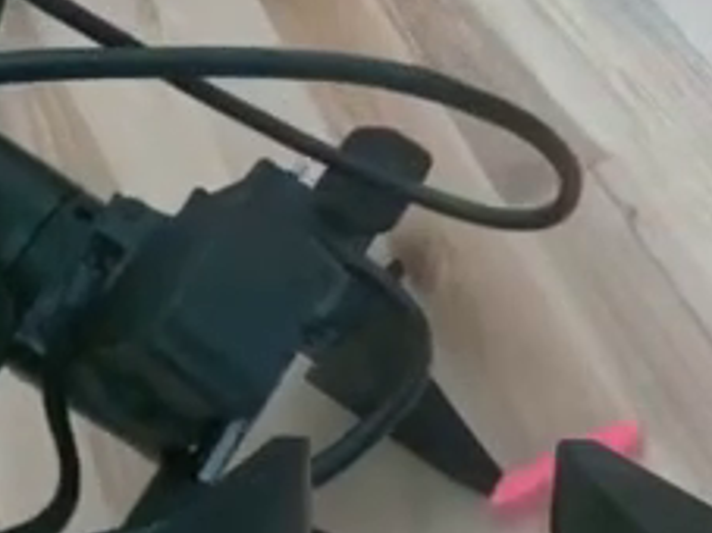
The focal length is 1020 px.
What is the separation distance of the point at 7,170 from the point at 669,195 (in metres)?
0.215

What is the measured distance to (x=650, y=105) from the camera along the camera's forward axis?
36.8 cm

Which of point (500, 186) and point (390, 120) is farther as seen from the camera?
point (390, 120)

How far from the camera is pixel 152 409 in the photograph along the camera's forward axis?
27.2 centimetres

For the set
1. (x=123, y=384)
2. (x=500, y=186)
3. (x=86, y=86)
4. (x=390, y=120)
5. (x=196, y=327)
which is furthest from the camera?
(x=86, y=86)

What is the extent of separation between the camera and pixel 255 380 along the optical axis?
25.6cm

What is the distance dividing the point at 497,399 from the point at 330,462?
7.0 centimetres

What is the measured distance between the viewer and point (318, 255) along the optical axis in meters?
0.259

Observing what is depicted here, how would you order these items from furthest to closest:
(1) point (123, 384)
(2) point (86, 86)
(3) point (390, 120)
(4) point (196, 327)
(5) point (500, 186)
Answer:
(2) point (86, 86)
(3) point (390, 120)
(5) point (500, 186)
(1) point (123, 384)
(4) point (196, 327)

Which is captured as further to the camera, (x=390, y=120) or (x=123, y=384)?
(x=390, y=120)

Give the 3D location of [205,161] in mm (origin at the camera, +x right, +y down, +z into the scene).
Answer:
(-63, -43, 424)

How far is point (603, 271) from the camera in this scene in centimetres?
34.4

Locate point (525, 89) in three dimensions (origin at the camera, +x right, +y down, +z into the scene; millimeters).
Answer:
(64, -67, 388)

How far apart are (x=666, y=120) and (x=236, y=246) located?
184 millimetres

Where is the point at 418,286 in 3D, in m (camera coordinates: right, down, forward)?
(0.022, 0.008, 0.364)

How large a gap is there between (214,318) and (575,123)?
0.594 ft

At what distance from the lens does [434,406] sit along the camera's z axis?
0.323 m

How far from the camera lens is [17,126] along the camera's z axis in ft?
1.546

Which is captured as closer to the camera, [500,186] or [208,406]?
[208,406]

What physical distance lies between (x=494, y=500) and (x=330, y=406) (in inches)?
2.69

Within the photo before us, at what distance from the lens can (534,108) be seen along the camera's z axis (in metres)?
0.383

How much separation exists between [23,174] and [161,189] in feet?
0.480

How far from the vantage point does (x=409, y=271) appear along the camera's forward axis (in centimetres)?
36.9
